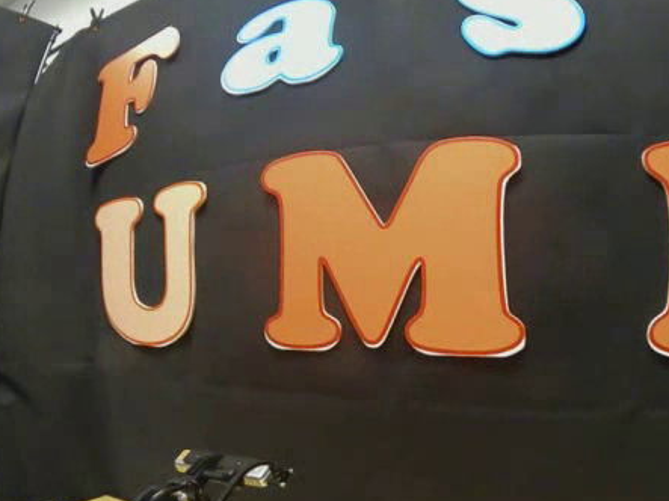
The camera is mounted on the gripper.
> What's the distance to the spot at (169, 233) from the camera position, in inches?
31.2 in
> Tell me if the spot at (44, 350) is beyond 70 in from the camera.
no
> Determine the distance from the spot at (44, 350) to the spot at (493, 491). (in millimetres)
906 mm
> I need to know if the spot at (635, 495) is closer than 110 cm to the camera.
yes
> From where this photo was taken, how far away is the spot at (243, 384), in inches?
27.4 in
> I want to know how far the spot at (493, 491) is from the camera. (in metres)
0.528 m
